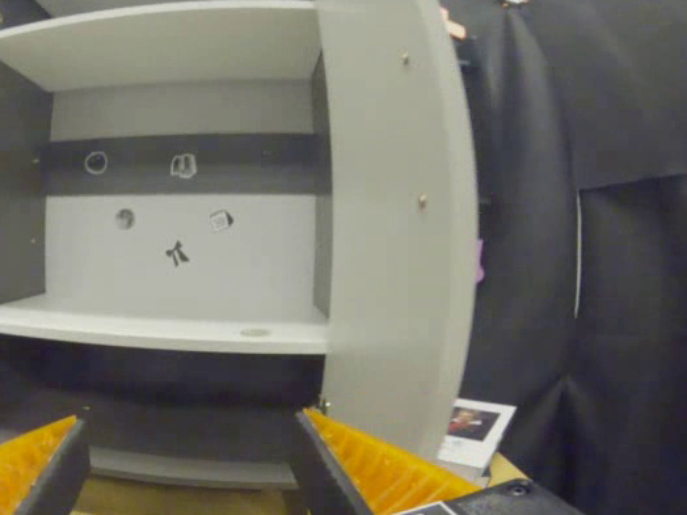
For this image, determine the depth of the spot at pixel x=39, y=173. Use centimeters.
~58.2 cm.

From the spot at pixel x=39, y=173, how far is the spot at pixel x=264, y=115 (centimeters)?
~42.2 cm.

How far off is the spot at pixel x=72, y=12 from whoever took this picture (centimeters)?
~53.2 cm.

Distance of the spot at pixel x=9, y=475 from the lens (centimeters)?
~7.5 cm.

